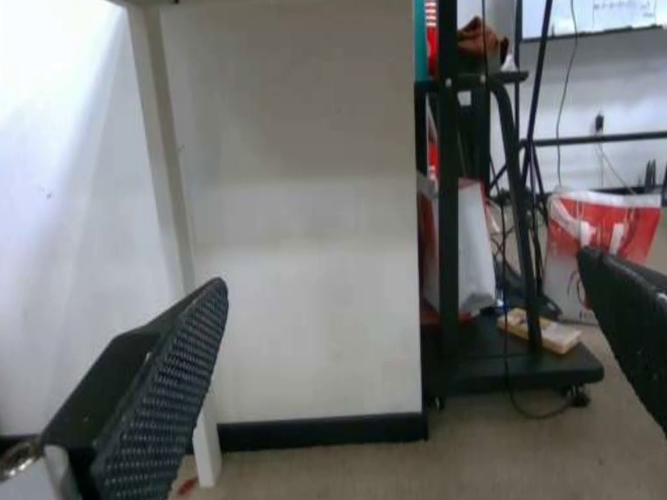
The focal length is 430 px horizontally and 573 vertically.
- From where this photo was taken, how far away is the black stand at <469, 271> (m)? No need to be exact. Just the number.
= 1.03
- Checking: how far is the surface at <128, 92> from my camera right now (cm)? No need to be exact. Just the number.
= 80
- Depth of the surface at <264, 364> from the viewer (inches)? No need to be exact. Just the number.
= 35
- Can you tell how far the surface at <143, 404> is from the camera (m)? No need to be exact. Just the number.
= 0.08
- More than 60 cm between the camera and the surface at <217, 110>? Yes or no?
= yes
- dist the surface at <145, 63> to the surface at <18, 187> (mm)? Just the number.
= 391
